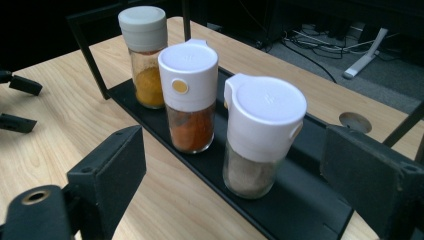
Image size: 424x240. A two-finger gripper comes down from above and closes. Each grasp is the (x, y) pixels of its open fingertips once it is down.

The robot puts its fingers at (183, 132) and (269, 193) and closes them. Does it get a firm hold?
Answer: No

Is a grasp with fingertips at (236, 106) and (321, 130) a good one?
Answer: No

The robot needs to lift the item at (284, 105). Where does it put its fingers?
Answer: [[209, 110], [308, 135]]

